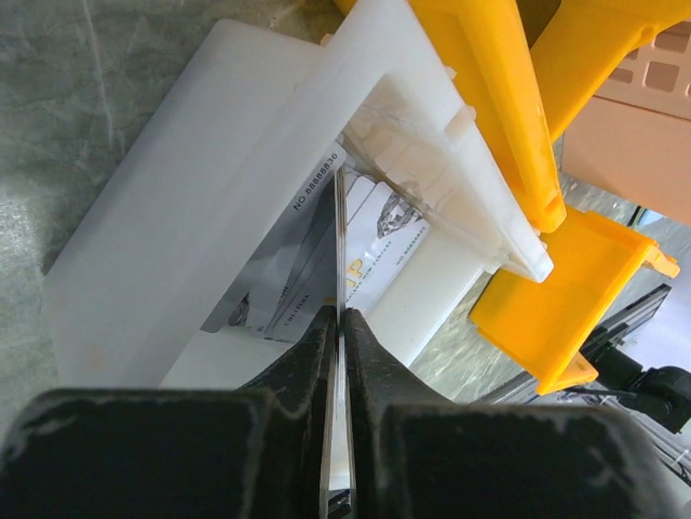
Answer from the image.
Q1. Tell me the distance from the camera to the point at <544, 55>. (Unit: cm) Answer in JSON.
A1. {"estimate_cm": 20.3}

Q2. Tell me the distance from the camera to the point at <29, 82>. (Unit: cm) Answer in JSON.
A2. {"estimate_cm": 10.8}

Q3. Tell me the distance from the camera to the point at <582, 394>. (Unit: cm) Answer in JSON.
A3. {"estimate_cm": 65.4}

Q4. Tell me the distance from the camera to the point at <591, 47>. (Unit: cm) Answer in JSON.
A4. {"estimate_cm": 19.3}

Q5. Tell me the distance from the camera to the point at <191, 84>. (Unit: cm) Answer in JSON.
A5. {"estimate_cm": 12.0}

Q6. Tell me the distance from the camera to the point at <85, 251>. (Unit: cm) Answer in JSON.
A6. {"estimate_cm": 12.3}

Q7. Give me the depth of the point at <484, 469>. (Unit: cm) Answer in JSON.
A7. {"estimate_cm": 3.6}

